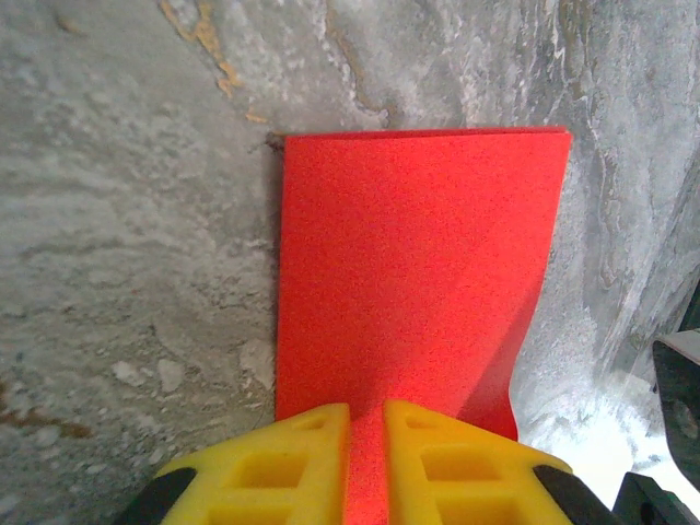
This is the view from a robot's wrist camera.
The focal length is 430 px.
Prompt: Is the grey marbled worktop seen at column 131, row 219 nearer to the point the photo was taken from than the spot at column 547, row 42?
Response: Yes.

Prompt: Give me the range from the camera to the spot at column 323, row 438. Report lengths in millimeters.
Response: Around 72 mm.

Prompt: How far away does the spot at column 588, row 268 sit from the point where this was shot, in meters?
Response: Around 0.178 m.

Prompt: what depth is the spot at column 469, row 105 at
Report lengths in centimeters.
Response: Around 8.9 cm.

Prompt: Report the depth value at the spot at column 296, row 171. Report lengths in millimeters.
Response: Around 64 mm.

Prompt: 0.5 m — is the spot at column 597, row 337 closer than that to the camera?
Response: Yes.

